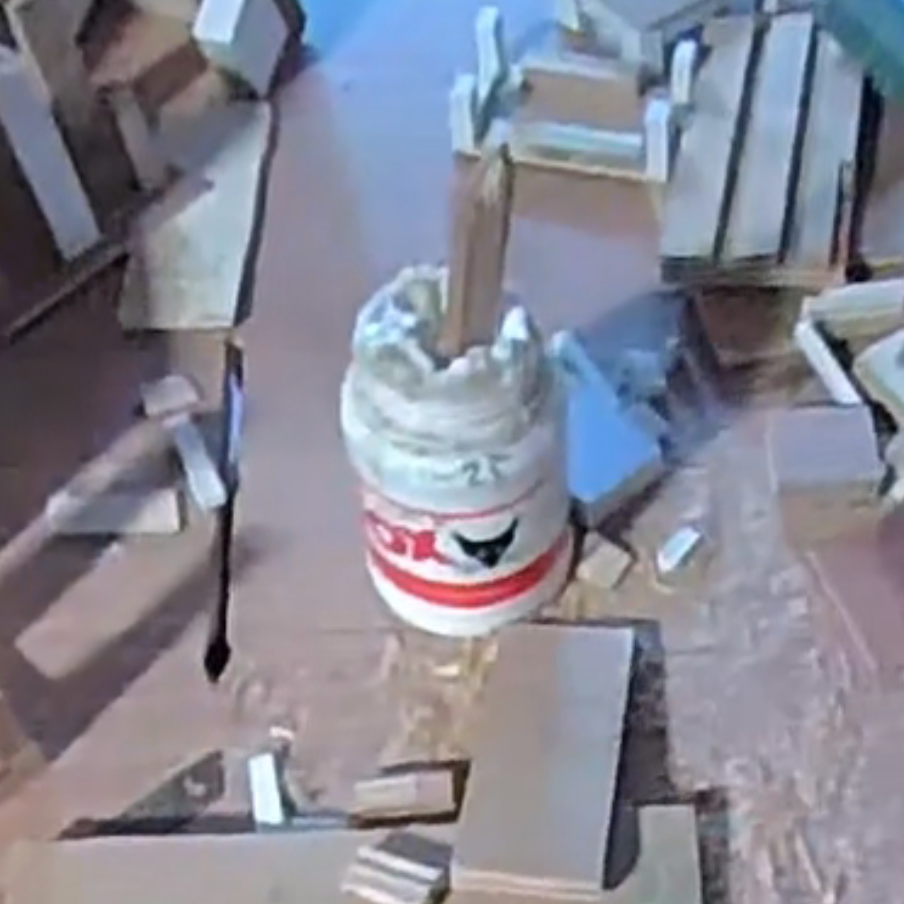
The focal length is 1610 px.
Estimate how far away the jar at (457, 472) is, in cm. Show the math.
Opposite edges: (438, 266), (469, 637)
Actual span across the line of sight ≈ 13.5 cm
Span in the image = √((469 − 438)² + (637 − 266)²) = 372 px
Depth = focal length × actual span / span in the image = 1610 × 13.5 / 372 = 58.4 cm
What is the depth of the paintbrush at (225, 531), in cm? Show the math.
Opposite edges: (235, 342), (215, 683)
Actual span across the line of sight ≈ 14.0 cm
Span in the image = √((235 − 215)² + (683 − 342)²) = 342 px
Depth = focal length × actual span / span in the image = 1610 × 14.0 / 342 = 65.9 cm
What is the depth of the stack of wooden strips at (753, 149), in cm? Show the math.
Opposite edges: (775, 13), (775, 286)
Actual span across the line of sight ≈ 12.9 cm
Span in the image = 286 − 13 = 273 px
Depth = focal length × actual span / span in the image = 1610 × 12.9 / 273 = 76.1 cm
